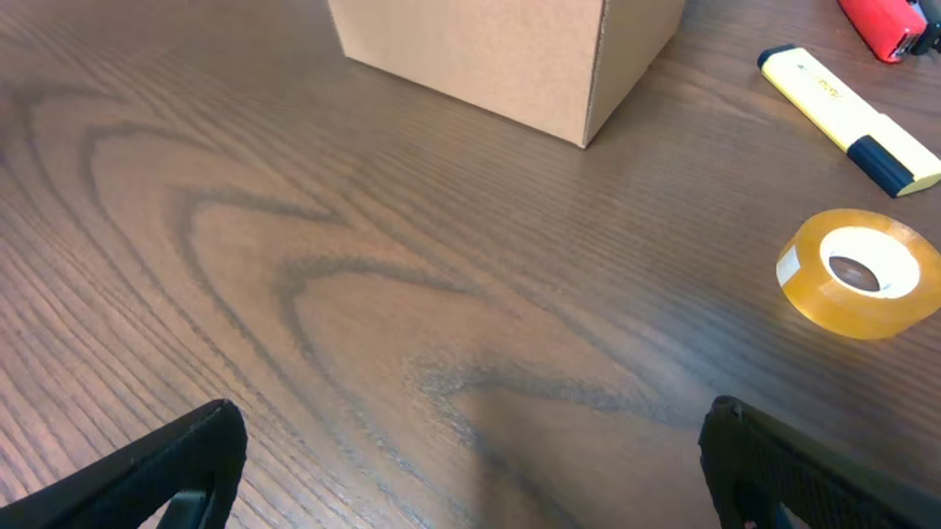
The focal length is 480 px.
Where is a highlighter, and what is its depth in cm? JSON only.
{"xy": [893, 159], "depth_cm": 23.1}
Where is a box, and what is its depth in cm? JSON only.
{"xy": [544, 59], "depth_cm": 24.1}
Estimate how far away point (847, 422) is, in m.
0.180
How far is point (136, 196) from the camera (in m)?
0.286
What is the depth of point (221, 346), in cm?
22.4
